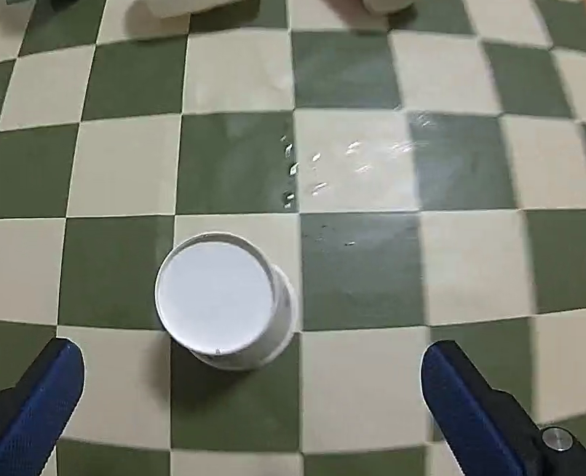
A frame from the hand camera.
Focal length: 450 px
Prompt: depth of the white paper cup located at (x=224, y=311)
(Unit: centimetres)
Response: about 18.8 centimetres

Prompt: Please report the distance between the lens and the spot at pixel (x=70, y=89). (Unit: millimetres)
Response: about 311 millimetres

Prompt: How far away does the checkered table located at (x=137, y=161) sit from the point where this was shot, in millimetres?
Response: about 297 millimetres

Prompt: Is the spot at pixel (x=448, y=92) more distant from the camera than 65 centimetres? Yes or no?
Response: no

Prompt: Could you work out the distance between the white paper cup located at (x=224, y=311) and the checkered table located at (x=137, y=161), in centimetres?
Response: about 15.9 centimetres

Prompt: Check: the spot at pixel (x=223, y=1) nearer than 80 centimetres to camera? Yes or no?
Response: yes

